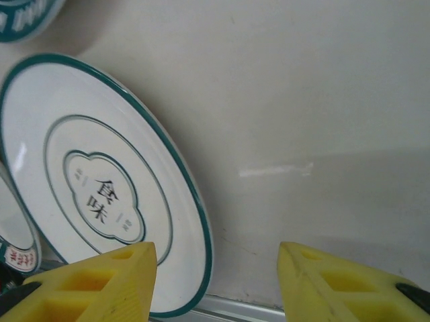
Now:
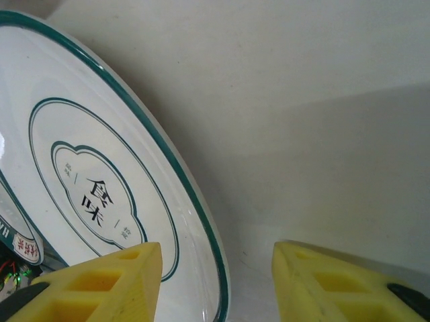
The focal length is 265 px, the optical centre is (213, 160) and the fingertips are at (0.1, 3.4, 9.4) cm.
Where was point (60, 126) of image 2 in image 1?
[77, 137]
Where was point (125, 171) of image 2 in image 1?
[131, 171]
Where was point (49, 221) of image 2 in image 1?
[52, 225]
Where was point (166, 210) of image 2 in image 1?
[165, 200]
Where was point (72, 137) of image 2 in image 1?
[86, 146]
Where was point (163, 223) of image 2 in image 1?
[161, 213]
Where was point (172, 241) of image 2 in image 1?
[167, 226]
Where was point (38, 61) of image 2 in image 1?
[67, 87]
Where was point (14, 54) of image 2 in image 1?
[48, 81]
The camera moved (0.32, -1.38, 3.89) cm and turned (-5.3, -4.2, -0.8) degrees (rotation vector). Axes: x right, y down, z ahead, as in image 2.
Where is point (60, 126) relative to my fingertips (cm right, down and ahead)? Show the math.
Same point in image 1: (77, 137)
Lens distortion: small
Without the rotation = (77, 137) rotated by (5.3, 4.2, 0.8) degrees = (100, 112)
Disparity in x = 100 − 60 = 40 px
Pixels from centre = 100 − 213 = -113 px
Depth = (focal length × move right − pixels from centre × move ahead) / disparity = (265 × 0.32 − (-113) × 3.89) / 40 = (84.8 − (-439.57)) / 40 = 524.37 / 40 = 13.1 cm
Right of the camera = (x − centre x) × depth / focal length = (60 − 213) × 13.1 / 265 = -7.6 cm
Down from the camera = (y − centre y) × depth / focal length = (126 − 160) × 13.1 / 265 = -1.7 cm
Offset = (right, down, depth) − fingertips = (-7.6, -1.7, 13.1) − (0.1, 3.4, 9.4) = (-7.7, -5.1, 3.7) cm
Would closing now pinch that exact spot? no
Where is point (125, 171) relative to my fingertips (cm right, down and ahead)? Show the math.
Same point in image 1: (131, 171)
Lens distortion: small
Without the rotation = (131, 171) rotated by (5.3, 4.2, 0.8) degrees = (152, 145)
Disparity in x = 152 − 125 = 27 px
Pixels from centre = 152 − 213 = -61 px
Depth = (focal length × move right − pixels from centre × move ahead) / disparity = (265 × 0.32 − (-61) × 3.89) / 27 = (84.8 − (-237.29)) / 27 = 322.09 / 27 = 11.9 cm
Right of the camera = (x − centre x) × depth / focal length = (125 − 213) × 11.9 / 265 = -4.0 cm
Down from the camera = (y − centre y) × depth / focal length = (171 − 160) × 11.9 / 265 = 0.5 cm
Offset = (right, down, depth) − fingertips = (-4.0, 0.5, 11.9) − (0.1, 3.4, 9.4) = (-4.1, -2.9, 2.5) cm
Would closing now pinch that exact spot? no
